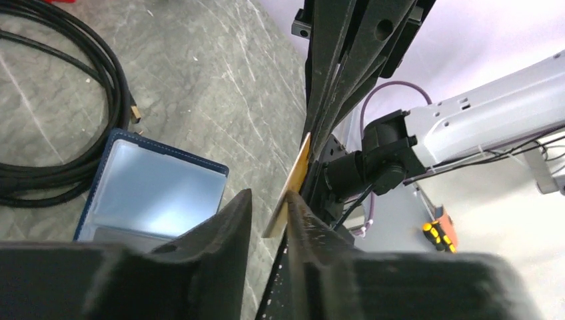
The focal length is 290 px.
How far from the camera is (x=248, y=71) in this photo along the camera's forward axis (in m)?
0.42

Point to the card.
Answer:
[294,179]

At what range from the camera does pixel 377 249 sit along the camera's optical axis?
1.639 ft

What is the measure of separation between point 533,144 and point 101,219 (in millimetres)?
776

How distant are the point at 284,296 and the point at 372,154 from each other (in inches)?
7.88

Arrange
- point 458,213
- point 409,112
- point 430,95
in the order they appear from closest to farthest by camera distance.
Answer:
1. point 409,112
2. point 430,95
3. point 458,213

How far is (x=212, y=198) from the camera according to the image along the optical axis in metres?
0.26

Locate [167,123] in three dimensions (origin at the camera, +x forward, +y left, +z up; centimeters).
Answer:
(28.8, 11.5, 3.9)

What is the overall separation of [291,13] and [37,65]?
460 millimetres

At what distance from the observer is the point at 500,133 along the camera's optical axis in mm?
309

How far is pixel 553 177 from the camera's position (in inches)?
25.01

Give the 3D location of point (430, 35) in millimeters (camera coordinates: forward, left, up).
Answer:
(547, -285, 242)

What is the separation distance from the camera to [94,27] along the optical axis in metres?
0.27

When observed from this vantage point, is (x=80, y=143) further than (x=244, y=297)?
No

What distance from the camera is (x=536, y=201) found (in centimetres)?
93.1

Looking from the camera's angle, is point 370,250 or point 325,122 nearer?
point 325,122

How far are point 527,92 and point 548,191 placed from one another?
0.54 metres

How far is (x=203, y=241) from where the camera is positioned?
82 millimetres

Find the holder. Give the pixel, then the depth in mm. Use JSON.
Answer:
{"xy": [156, 193], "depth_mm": 227}
